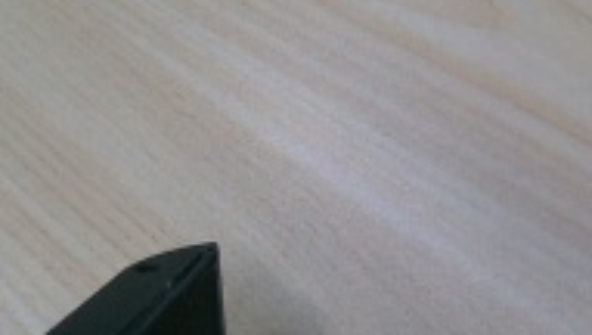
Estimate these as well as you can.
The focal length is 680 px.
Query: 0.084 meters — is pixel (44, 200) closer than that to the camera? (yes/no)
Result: no
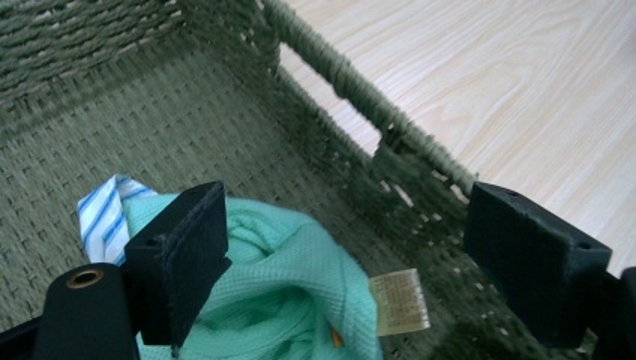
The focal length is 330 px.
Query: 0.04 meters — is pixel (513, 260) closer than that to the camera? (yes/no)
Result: no
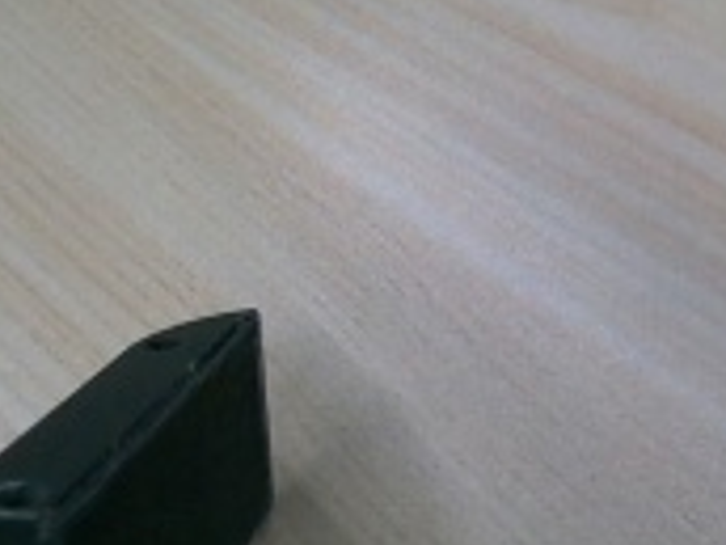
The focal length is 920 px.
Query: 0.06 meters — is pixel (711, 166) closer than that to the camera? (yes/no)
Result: no
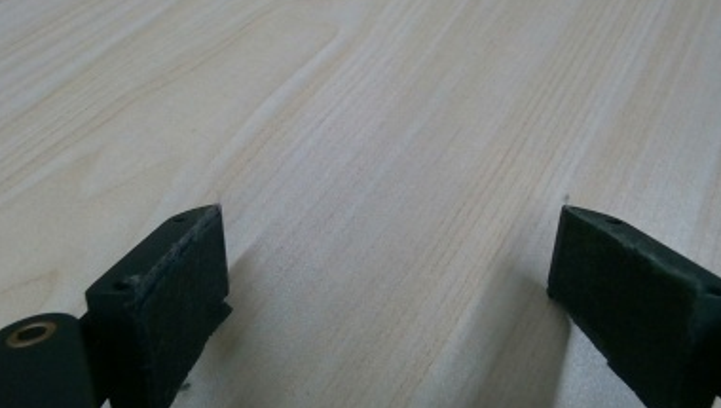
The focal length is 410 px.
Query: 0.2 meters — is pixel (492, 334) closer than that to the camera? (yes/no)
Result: yes
